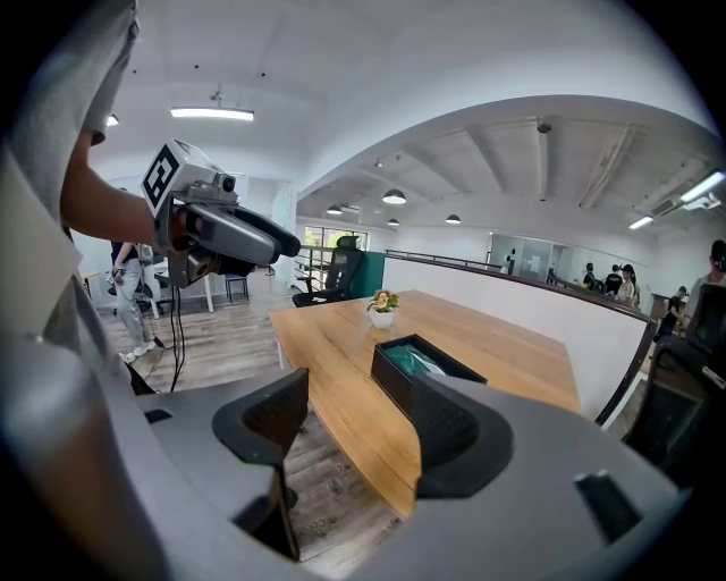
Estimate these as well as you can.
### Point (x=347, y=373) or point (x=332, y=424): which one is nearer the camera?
Point (x=332, y=424).

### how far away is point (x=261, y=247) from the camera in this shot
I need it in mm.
About 133 millimeters.

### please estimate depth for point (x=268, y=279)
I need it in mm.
About 4180 millimeters.

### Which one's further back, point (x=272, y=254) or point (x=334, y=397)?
Point (x=334, y=397).

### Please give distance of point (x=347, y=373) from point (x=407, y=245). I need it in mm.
About 6598 millimeters.

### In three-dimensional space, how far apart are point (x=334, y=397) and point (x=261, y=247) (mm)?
About 322 millimeters.

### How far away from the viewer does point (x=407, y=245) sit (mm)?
About 6476 millimeters.

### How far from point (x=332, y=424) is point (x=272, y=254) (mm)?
About 301 millimeters.

